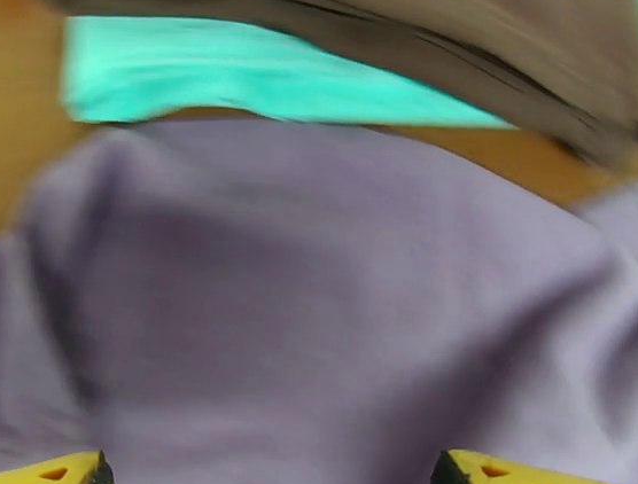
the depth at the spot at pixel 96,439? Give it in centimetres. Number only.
16.2
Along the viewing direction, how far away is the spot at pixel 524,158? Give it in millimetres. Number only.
244
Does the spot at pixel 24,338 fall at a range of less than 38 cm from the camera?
yes
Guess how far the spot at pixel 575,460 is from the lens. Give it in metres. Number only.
0.201
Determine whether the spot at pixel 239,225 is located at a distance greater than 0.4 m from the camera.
no
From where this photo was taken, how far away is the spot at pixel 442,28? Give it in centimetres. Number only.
18.4
